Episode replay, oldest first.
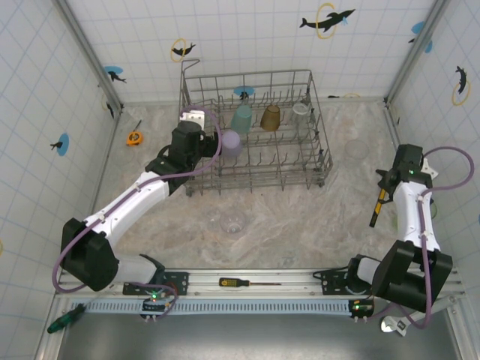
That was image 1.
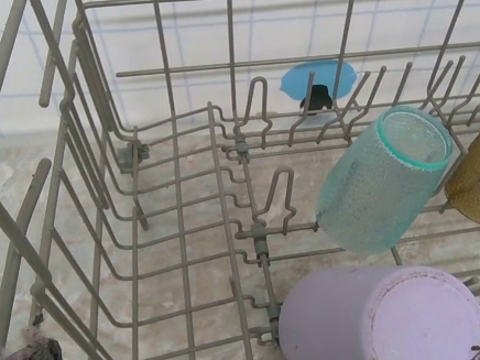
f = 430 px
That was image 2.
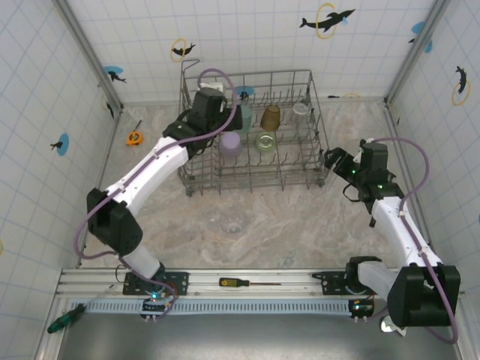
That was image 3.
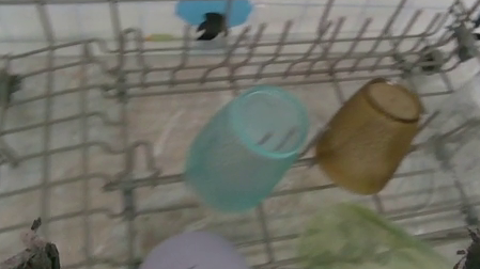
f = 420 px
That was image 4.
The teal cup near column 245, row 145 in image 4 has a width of 2.6in.
